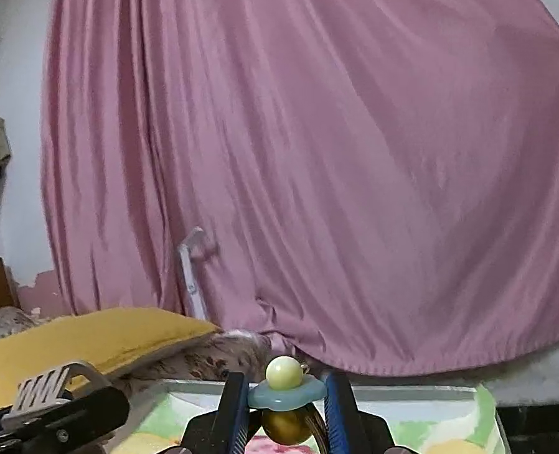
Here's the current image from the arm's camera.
**camera to point x=487, y=176 longer than camera to point x=111, y=92? Return a boolean.**
false

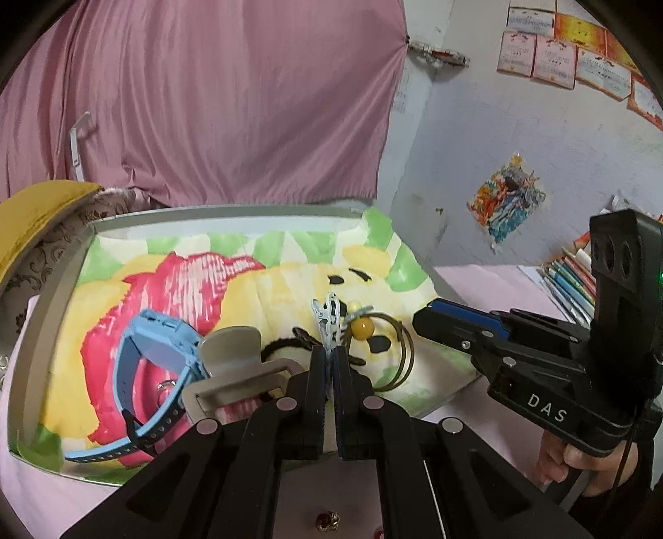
**camera to point x=335, y=225 longer than camera to point x=226, y=374? Return a boolean.**
true

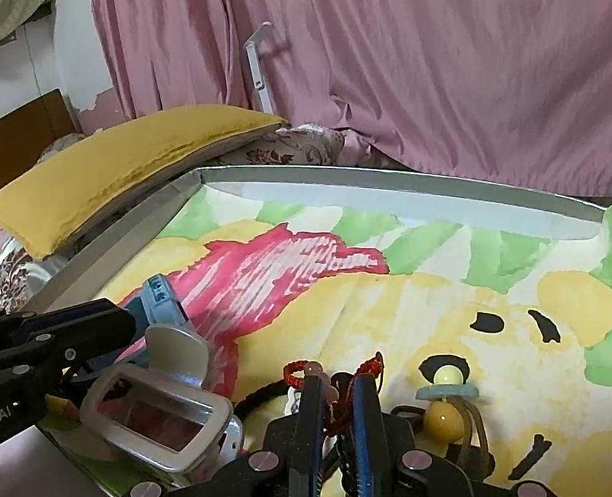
**camera to point x=134, y=75 longer than camera to point x=194, y=20? Return a boolean.**
true

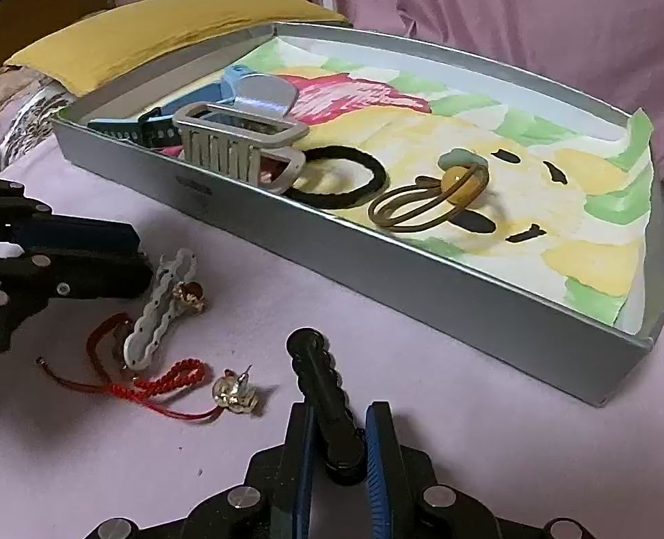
**camera to point x=184, y=431 longer than camera to point x=466, y=260? Return a boolean.**
false

